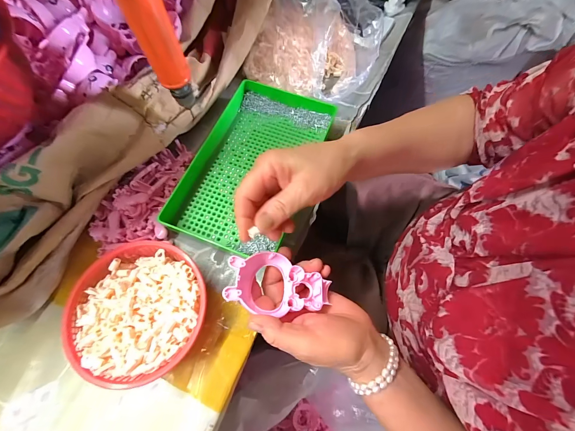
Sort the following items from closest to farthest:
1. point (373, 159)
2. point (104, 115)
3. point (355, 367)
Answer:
point (355, 367) → point (373, 159) → point (104, 115)

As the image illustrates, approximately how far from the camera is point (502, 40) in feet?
1.869

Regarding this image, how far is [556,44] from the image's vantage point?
1.839 feet

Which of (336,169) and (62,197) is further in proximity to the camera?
(62,197)

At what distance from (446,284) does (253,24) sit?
435 millimetres

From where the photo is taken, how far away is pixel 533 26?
1.775ft

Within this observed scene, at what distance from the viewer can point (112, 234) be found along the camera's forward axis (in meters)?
0.330

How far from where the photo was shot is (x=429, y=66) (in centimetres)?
61.8

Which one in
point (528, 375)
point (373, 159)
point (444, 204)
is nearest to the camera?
point (528, 375)

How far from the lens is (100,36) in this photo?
390 mm

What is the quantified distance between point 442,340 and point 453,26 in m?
0.623

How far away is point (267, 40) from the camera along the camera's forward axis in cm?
43.9

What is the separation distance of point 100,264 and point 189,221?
10.3 centimetres

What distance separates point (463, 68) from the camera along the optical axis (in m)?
0.595

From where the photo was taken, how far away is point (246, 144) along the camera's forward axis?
15.31 inches

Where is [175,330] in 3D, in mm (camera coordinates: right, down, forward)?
(-110, 113, 266)

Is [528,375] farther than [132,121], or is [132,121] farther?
[132,121]

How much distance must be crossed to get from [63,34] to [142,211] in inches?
10.27

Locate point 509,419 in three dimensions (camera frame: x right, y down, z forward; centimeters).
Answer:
(14.8, 13.6, 17.8)

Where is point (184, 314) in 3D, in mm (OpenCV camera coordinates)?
(-103, 98, 270)

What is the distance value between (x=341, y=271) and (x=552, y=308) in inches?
10.46

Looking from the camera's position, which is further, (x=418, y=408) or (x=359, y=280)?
(x=359, y=280)

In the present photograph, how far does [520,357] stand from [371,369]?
0.107m
